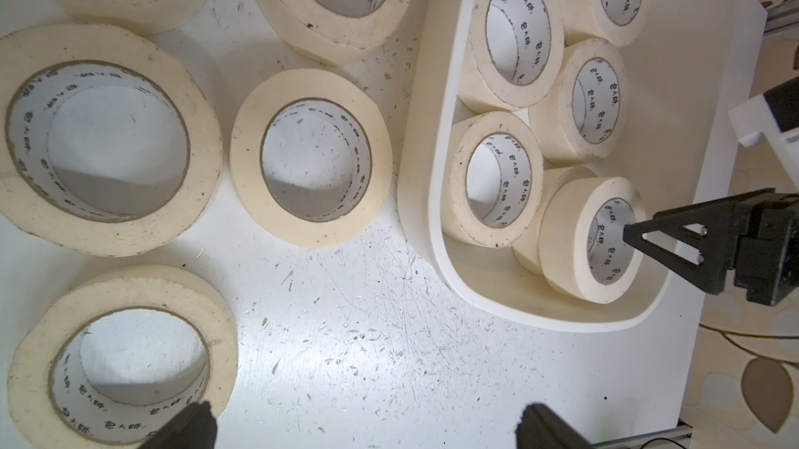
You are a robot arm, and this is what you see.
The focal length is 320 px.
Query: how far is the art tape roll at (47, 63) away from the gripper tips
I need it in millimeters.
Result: Something like 220 millimeters.
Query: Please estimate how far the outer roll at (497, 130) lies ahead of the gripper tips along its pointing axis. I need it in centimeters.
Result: 23 centimeters ahead.
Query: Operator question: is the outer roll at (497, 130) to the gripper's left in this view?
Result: nope
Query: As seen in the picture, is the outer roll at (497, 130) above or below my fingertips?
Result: The outer roll at (497, 130) appears above the fingertips in the picture.
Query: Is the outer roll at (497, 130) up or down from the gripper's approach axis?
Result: It's up.
